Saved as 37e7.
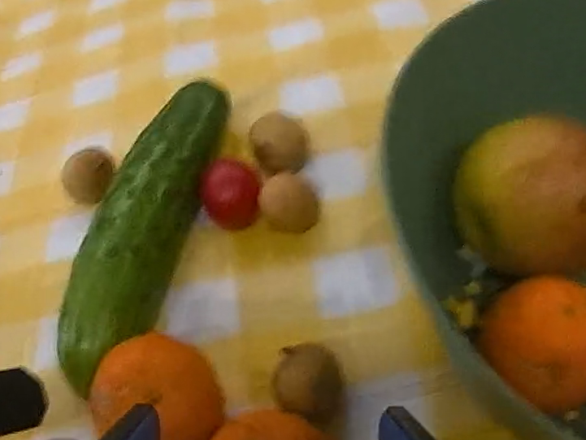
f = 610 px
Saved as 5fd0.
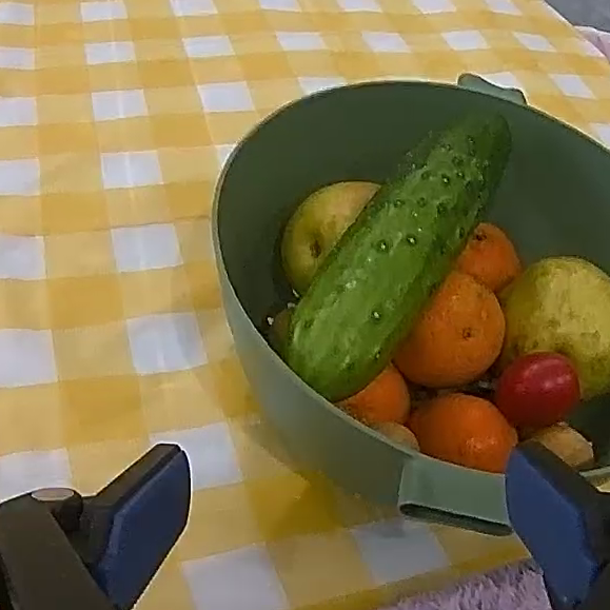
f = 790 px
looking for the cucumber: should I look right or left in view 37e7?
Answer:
left
